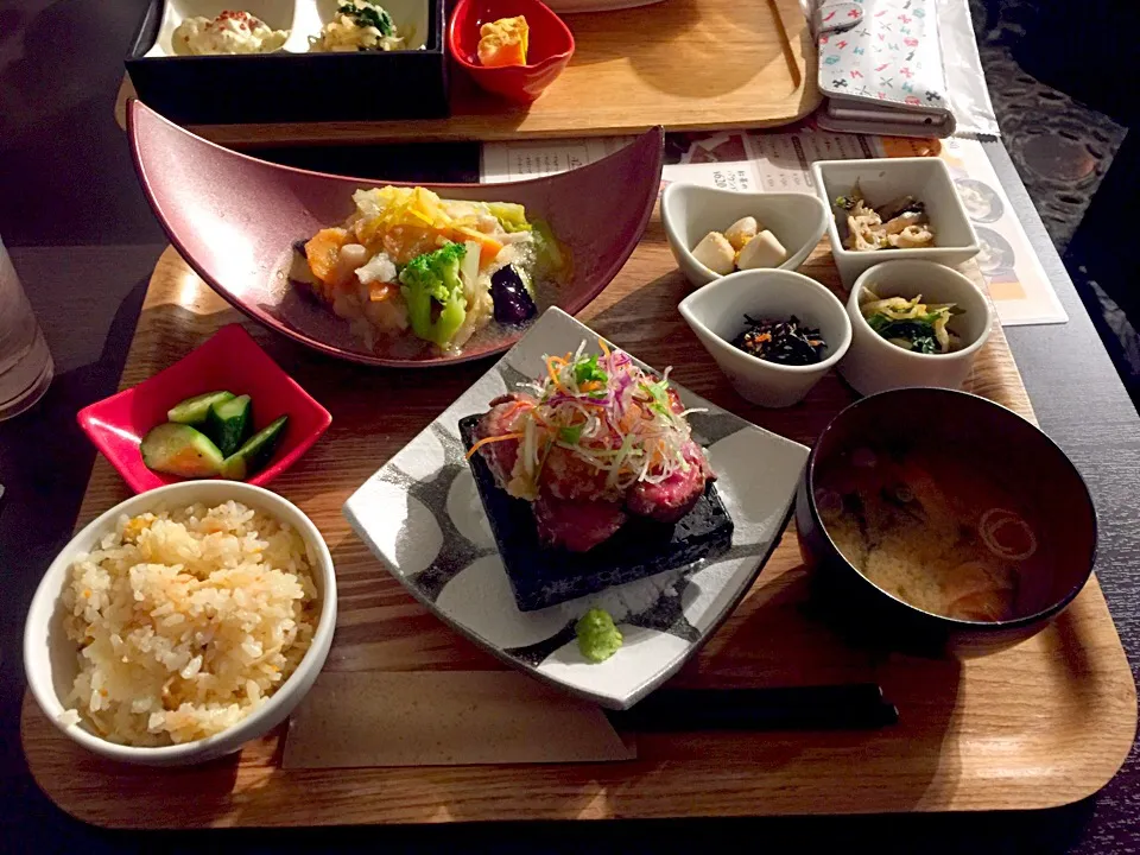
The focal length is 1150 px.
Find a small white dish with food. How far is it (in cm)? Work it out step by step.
Location: (181, 624)
Opposite edges: (40, 704), (323, 543)
Apparent size = sqrt((323 - 40)^2 + (704 - 543)^2) = 326 px
Physical size ≈ 11.1 cm
Distance = focal length * physical size / apparent size = 1150 * 11.1 / 326 = 39.2 cm
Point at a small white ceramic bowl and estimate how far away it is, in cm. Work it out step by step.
Location: (64, 652)
Opposite edges: (29, 683), (330, 564)
Apparent size = sqrt((330 - 29)^2 + (683 - 564)^2) = 324 px
Physical size ≈ 11.0 cm
Distance = focal length * physical size / apparent size = 1150 * 11.0 / 324 = 39.0 cm
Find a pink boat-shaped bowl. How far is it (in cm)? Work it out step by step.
Location: (293, 206)
Opposite edges: (156, 215), (635, 239)
Apparent size = sqrt((635 - 156)^2 + (239 - 215)^2) = 480 px
Physical size ≈ 22.6 cm
Distance = focal length * physical size / apparent size = 1150 * 22.6 / 480 = 54.1 cm
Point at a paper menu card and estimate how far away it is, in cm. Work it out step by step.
Location: (795, 175)
Opposite edges: (486, 146), (1027, 241)
Apparent size = sqrt((1027 - 486)^2 + (241 - 146)^2) = 549 px
Physical size ≈ 30.6 cm
Distance = focal length * physical size / apparent size = 1150 * 30.6 / 549 = 64.1 cm
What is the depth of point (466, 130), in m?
0.638
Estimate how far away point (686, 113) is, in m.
0.648
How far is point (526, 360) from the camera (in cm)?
49.3
